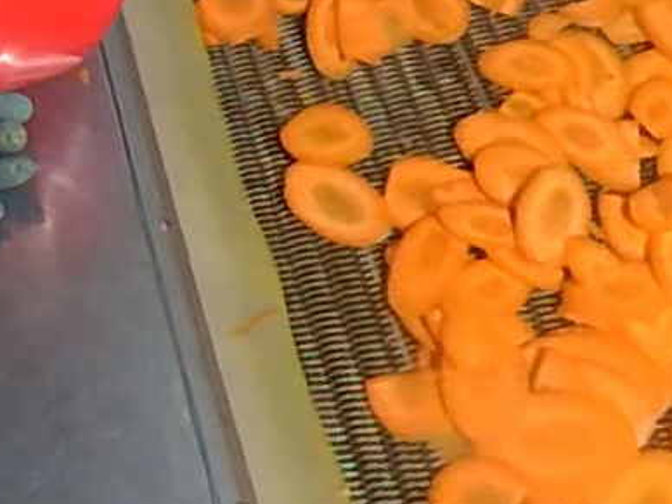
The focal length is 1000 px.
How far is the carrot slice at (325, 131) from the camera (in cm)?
65.8
